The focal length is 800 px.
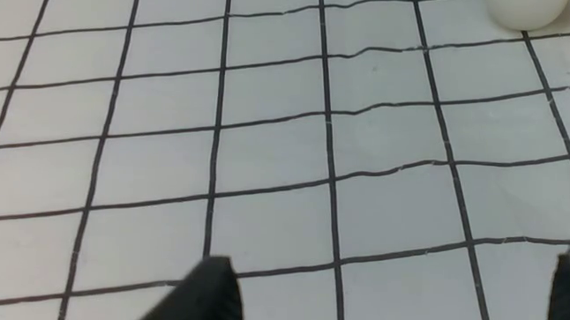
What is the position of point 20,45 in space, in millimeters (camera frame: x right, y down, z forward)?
(-129, -57, 409)

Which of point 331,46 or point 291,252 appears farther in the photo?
point 331,46

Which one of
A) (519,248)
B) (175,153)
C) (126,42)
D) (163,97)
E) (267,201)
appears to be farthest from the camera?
(126,42)

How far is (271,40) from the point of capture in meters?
0.387

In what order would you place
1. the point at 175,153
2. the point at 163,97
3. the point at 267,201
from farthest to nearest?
the point at 163,97
the point at 175,153
the point at 267,201

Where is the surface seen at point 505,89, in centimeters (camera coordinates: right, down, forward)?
(9.6, -3.1, 34.1)

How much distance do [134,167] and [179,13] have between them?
107mm

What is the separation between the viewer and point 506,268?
276mm

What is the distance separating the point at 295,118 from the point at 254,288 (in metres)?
0.087

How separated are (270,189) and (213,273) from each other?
210 millimetres

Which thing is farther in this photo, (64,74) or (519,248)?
(64,74)

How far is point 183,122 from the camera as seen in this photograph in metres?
0.353

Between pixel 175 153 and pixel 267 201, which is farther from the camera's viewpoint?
pixel 175 153

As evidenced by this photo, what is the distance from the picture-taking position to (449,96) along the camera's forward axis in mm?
342

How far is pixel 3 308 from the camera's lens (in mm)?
299

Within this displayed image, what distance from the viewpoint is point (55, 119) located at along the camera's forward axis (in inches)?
14.44

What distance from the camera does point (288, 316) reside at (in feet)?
0.908

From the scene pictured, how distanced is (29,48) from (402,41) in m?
0.183

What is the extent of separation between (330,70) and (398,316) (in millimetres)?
135

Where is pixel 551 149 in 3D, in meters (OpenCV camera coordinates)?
(0.107, -0.004, 0.312)

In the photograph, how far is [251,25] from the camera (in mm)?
397

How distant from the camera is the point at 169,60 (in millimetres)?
386
